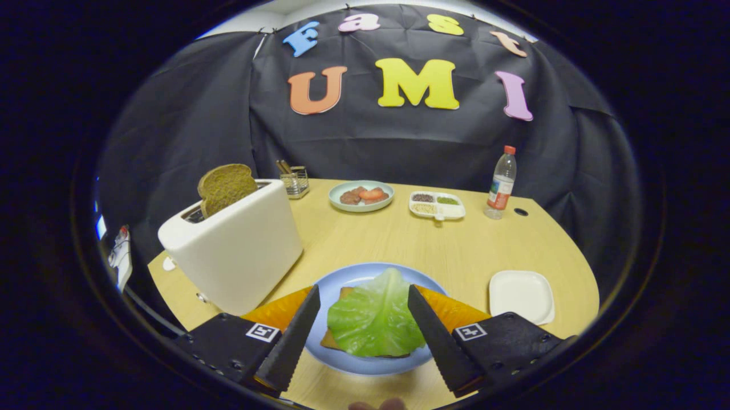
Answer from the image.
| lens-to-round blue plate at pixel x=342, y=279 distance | 10.6 in |
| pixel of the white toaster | x=236, y=250 |
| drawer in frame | NO |
